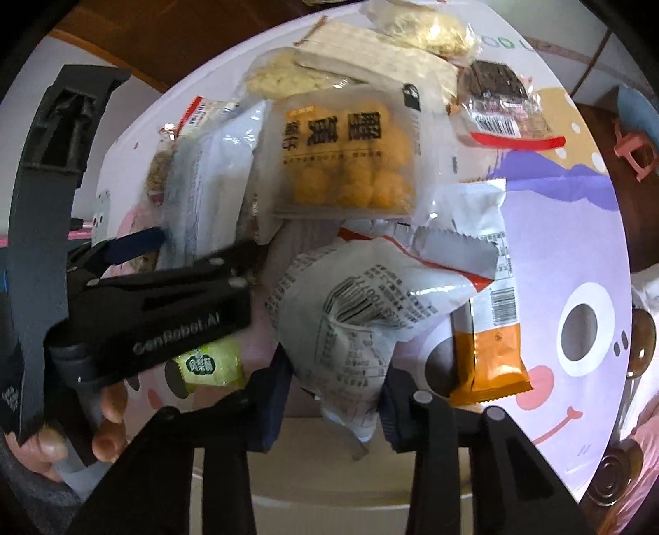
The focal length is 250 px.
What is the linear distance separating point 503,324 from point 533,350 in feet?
0.144

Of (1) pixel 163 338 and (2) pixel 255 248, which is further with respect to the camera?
(2) pixel 255 248

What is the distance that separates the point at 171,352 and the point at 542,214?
208 millimetres

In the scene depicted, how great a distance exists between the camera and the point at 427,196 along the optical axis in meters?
0.111

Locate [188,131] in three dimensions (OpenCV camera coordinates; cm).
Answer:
(-13.9, -14.8, 18.4)

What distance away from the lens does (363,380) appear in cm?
8.5

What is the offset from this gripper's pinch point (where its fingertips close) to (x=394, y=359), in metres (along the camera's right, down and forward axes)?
(0.038, 0.009, 0.015)

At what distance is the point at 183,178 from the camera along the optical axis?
13.8 cm

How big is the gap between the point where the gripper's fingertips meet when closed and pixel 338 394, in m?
0.039

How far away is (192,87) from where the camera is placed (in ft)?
0.679

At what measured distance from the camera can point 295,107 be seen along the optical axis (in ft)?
0.391

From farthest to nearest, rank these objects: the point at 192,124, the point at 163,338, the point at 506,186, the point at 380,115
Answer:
the point at 192,124
the point at 506,186
the point at 380,115
the point at 163,338

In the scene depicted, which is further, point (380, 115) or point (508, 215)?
point (508, 215)

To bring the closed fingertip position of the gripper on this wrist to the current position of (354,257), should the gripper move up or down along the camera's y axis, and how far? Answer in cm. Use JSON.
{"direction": "up", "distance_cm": 4.6}

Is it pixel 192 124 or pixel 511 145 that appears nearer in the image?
pixel 511 145

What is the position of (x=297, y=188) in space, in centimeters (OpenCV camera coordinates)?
(-1.7, -5.0, 12.5)

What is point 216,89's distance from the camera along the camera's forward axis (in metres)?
0.192

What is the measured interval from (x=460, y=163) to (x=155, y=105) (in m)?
0.404

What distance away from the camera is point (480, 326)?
113mm

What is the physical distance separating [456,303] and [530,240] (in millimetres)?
91

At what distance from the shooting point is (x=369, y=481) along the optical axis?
0.143 metres

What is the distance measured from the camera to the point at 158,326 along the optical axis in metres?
0.067

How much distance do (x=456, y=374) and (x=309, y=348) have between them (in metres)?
0.097

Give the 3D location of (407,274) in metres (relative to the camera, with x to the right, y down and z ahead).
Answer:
(0.026, -0.003, 0.083)

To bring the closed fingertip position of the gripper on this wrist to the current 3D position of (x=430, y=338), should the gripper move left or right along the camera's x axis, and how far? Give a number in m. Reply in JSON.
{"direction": "right", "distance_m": 0.058}

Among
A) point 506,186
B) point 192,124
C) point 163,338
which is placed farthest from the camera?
point 192,124

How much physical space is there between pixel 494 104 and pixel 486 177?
0.061 m
